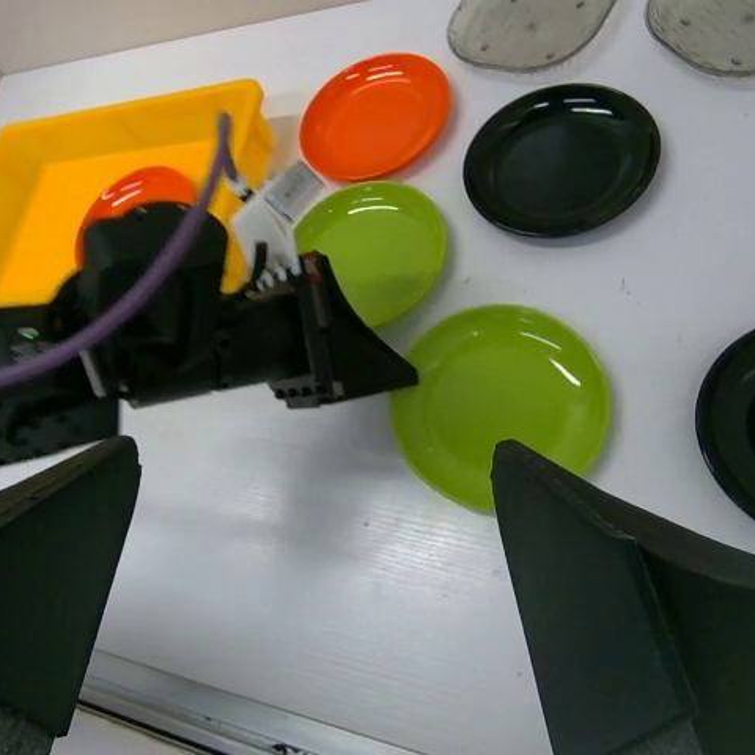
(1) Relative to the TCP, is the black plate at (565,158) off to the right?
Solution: Yep
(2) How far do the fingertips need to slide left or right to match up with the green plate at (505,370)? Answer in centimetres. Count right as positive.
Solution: 13.0
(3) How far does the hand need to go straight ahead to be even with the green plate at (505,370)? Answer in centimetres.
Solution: 21.8
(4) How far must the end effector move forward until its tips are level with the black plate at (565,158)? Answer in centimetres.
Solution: 38.0
